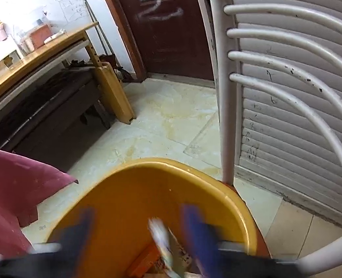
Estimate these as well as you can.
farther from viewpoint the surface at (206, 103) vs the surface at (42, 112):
surface at (206, 103)
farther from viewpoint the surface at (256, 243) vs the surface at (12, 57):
surface at (12, 57)
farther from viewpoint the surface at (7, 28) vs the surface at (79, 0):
surface at (79, 0)
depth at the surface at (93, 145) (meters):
1.336
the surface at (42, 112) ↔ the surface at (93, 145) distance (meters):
0.476
